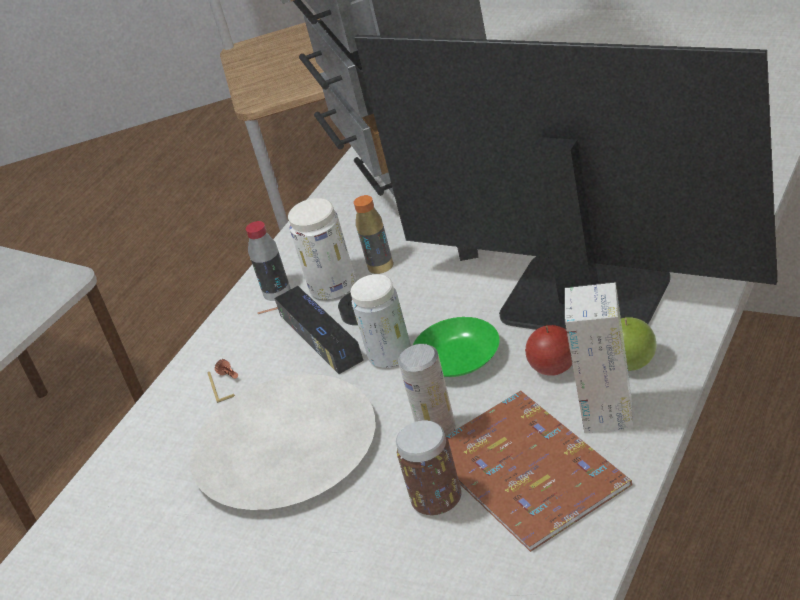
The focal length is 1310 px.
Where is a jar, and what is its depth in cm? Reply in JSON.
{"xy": [428, 468], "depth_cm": 159.6}
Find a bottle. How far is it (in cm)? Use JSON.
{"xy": [266, 261], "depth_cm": 204.4}
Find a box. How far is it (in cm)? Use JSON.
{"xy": [319, 329], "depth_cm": 194.3}
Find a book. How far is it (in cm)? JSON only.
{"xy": [531, 470], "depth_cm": 166.5}
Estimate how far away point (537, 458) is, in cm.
168.0
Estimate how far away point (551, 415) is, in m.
1.738
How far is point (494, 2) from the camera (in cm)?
275.0
